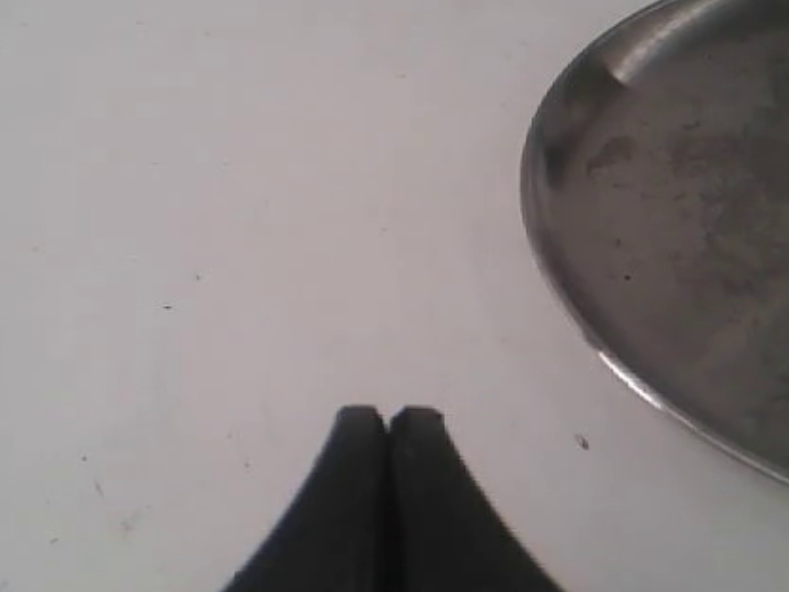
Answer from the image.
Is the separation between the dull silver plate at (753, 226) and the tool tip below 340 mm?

yes

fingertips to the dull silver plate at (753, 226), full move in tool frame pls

123 mm to the right, 36 mm down, 189 mm forward

